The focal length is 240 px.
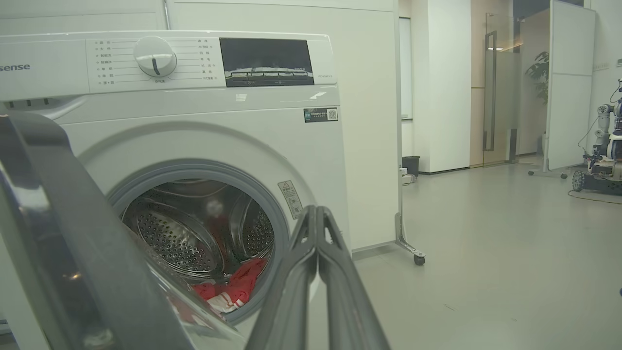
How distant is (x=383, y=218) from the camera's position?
1213 mm

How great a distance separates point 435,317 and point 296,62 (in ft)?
2.95

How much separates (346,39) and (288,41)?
705 mm

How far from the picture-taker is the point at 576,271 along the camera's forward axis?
94.7cm

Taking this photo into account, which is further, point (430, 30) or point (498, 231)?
point (430, 30)

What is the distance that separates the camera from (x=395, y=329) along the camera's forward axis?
2.543 feet

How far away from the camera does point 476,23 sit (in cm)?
283.3

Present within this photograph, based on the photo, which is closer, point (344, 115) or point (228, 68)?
point (228, 68)

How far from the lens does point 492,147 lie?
3.19 m

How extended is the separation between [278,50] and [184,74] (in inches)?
6.11

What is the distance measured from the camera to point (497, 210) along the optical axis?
5.663 feet

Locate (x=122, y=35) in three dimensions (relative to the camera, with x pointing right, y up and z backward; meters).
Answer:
(-0.277, 0.220, -0.330)

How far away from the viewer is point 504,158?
10.695 ft

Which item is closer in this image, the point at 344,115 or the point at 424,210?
the point at 344,115

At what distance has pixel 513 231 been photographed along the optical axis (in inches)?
54.74

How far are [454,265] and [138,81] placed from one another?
4.304ft

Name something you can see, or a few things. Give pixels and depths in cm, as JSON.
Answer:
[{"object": "dark display", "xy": [267, 61], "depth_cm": 39.3}, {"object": "white dial", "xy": [154, 55], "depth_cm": 33.9}]

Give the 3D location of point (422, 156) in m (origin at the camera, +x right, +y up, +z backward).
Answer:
(1.480, 0.391, -3.178)
